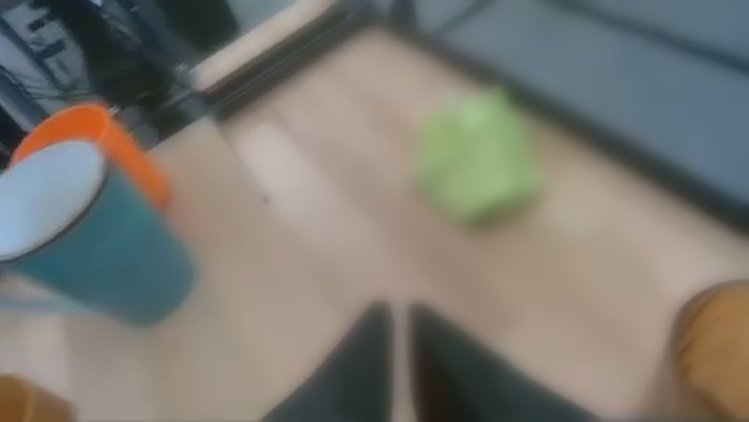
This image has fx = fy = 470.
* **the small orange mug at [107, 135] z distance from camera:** 0.349 m
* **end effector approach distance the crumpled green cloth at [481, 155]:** 0.405 m
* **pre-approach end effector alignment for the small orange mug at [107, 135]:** left by 0.205 m, then up by 0.012 m
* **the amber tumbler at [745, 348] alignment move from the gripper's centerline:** right by 0.220 m, then down by 0.100 m
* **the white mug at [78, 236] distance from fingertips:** 0.239 m
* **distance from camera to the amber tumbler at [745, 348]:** 0.281 m
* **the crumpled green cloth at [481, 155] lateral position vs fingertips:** right by 0.111 m
